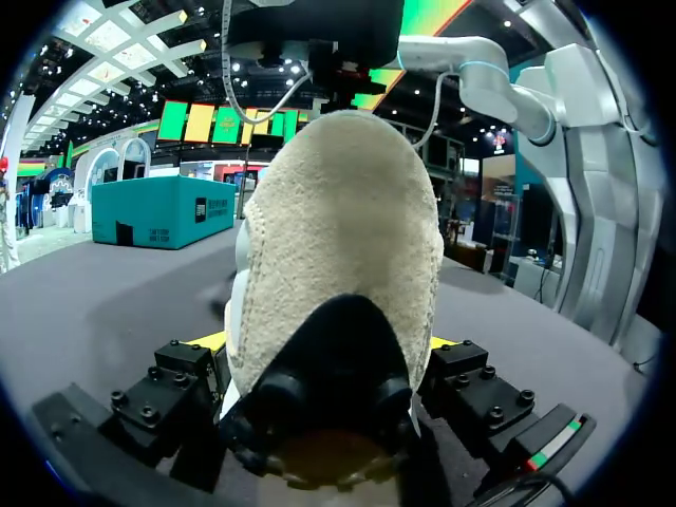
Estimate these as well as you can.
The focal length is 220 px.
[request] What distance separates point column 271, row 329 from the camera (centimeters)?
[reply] 5.0 centimeters
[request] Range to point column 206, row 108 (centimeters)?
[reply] 393.7 centimeters
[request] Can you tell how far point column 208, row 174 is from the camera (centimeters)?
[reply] 431.8 centimeters
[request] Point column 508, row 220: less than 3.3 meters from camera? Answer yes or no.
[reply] yes
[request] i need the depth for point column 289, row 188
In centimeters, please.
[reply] 5.4 centimeters
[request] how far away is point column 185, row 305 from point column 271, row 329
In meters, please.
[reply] 0.179 meters
